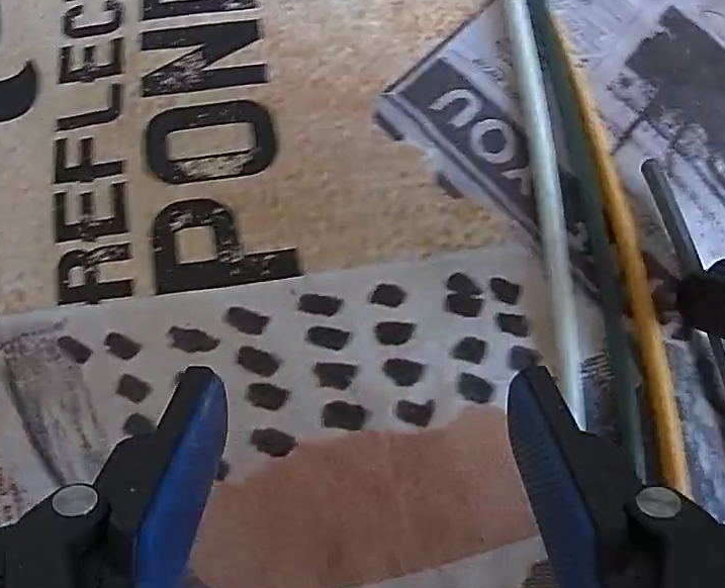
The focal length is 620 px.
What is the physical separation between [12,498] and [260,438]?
0.231ft

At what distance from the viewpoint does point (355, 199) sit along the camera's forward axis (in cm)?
17.9

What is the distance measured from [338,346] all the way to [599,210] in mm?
94

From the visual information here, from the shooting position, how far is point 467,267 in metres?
0.18

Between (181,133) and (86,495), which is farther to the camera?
(181,133)

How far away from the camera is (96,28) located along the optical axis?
183 millimetres

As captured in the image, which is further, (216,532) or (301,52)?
(301,52)

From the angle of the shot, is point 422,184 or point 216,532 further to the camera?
point 422,184

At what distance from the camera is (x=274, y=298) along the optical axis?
0.17 metres

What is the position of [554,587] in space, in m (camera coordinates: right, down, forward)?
(0.053, 0.084, 0.155)

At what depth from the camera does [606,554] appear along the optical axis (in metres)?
0.07

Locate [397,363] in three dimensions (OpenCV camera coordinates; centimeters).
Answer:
(1.0, 1.9, 16.7)

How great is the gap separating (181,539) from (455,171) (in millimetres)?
135

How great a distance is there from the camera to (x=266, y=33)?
0.19 meters

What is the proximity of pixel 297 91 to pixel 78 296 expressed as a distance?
0.09 meters

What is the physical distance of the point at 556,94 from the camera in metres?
0.20

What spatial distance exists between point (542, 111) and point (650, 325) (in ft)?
0.26

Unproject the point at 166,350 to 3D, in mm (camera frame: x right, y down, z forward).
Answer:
(-52, 16, 159)

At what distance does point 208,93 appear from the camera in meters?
0.18

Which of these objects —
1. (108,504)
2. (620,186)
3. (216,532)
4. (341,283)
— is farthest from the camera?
(620,186)

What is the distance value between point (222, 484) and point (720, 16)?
277mm

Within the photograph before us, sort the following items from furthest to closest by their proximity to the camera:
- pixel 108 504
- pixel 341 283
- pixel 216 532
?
pixel 341 283 → pixel 216 532 → pixel 108 504

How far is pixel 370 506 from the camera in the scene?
15.6cm
